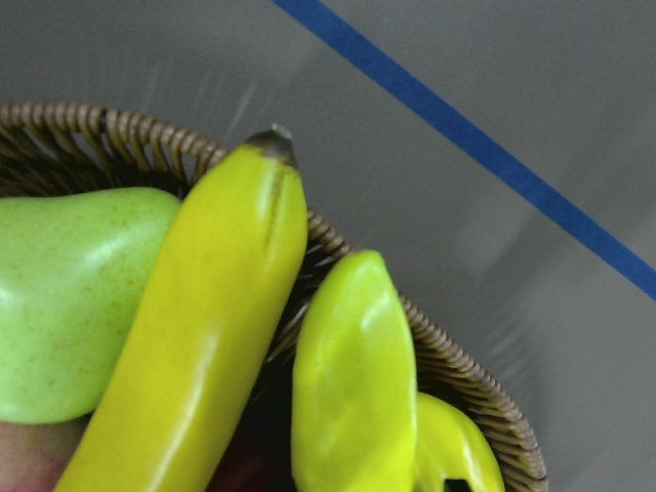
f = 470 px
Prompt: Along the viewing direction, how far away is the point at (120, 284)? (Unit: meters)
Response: 0.141

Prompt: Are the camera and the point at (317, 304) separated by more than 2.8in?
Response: Yep

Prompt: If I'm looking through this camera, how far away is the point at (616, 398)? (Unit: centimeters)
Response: 23.0

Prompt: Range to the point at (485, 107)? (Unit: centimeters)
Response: 18.3

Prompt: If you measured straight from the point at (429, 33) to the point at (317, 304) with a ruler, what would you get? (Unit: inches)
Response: 4.3

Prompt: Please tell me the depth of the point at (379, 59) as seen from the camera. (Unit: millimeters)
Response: 176

